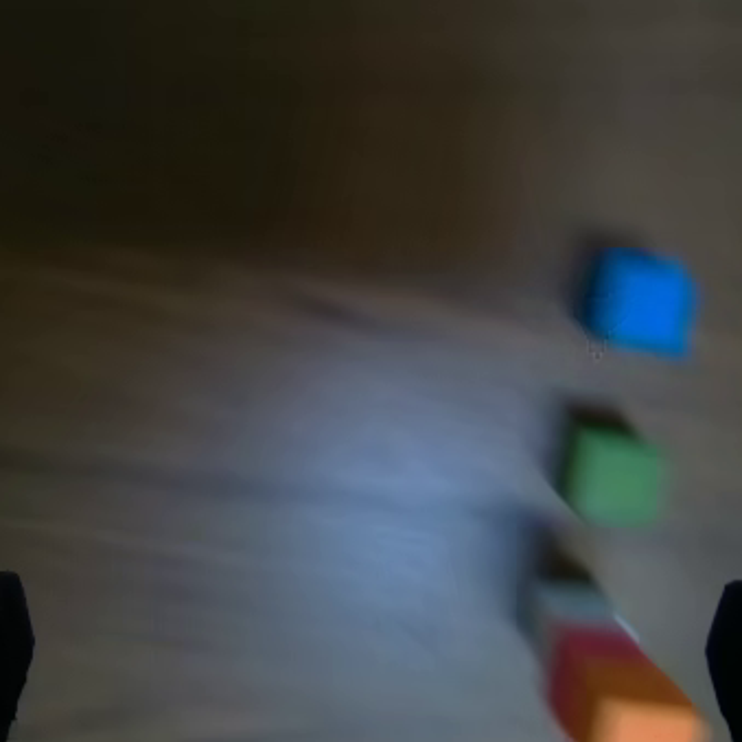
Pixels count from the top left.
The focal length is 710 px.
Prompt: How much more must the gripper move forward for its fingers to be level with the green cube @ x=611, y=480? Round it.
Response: 5 inches

